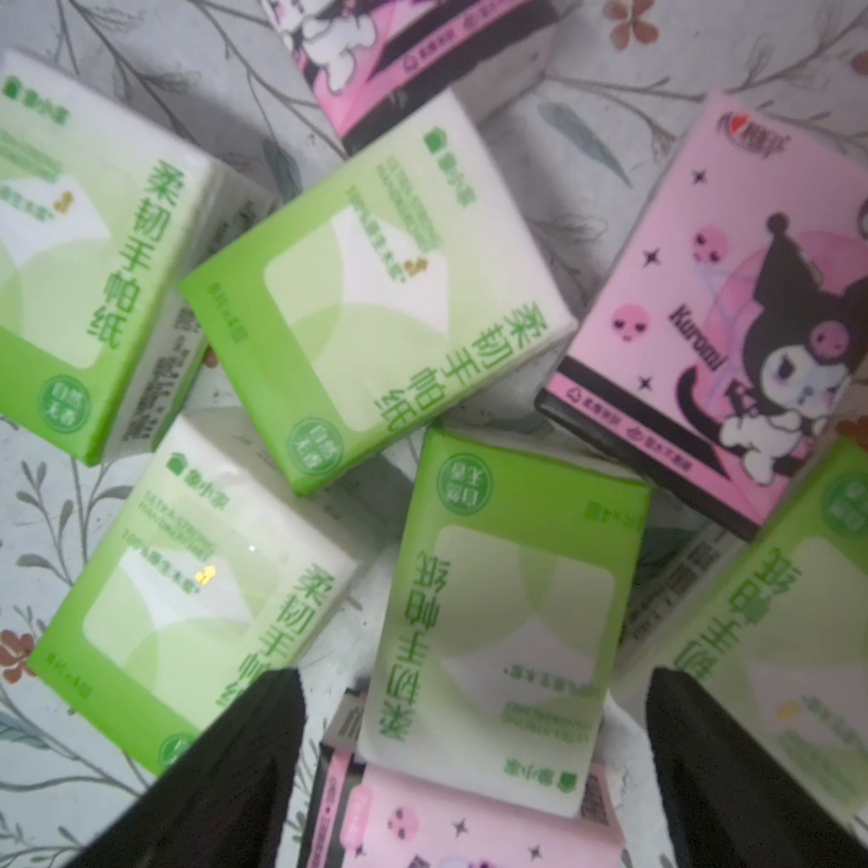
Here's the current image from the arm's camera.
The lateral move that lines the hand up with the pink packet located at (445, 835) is 0.7 cm to the left.
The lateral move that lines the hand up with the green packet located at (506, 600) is 0.7 cm to the right.
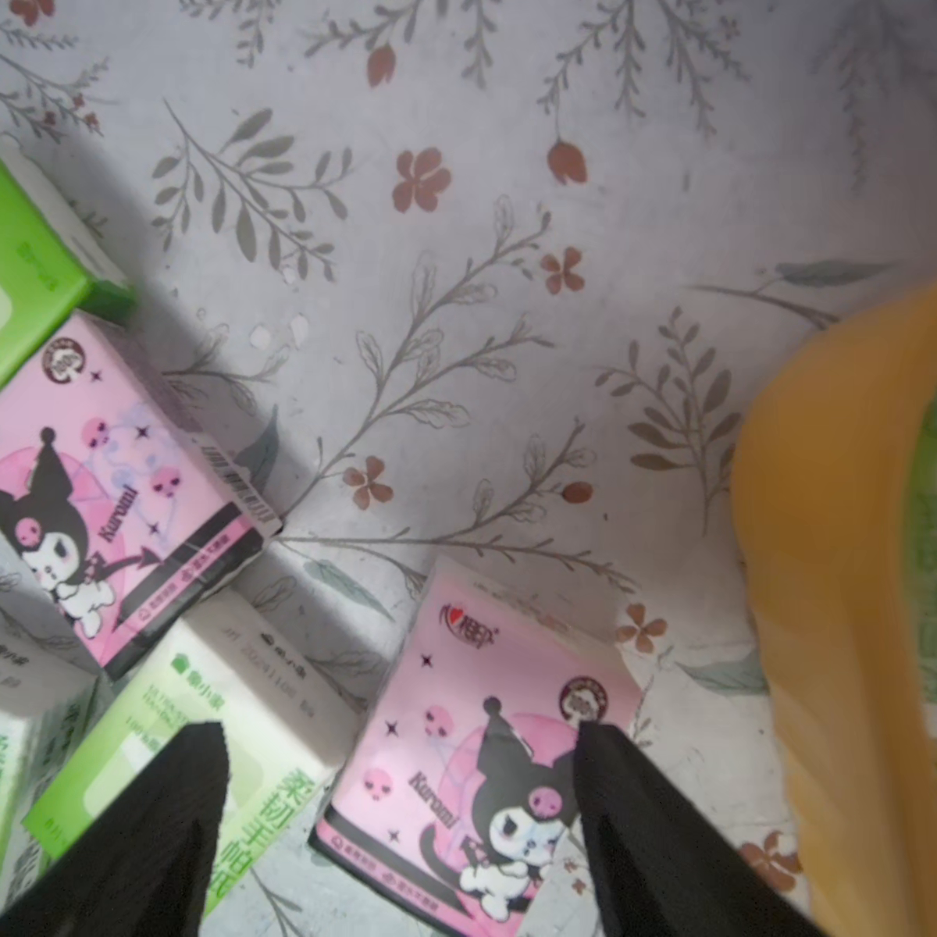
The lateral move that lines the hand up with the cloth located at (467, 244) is 1.8 cm to the right.
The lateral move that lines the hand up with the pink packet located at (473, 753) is 1.7 cm to the right.
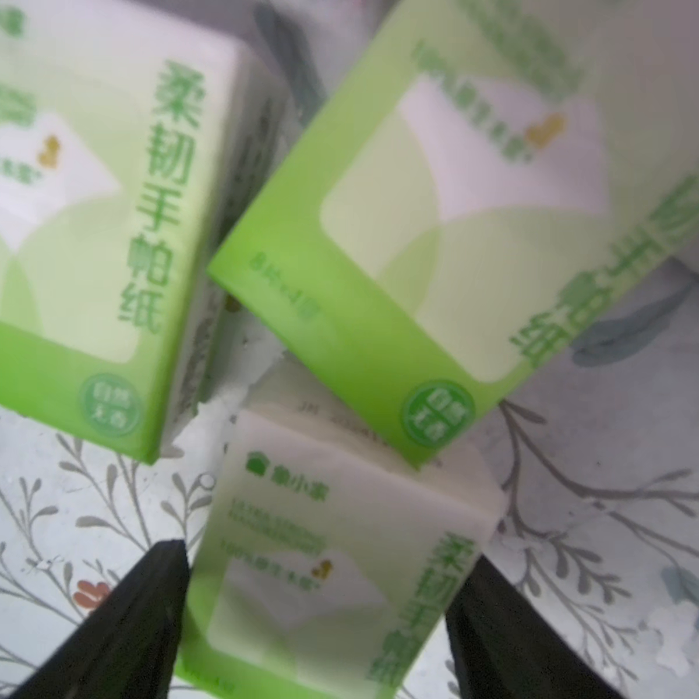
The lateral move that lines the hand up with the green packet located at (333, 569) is 0.4 cm to the right.
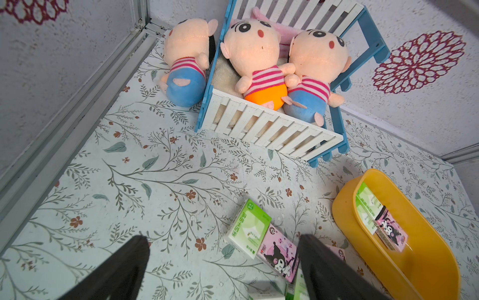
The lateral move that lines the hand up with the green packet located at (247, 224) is 3.1 cm to the right.
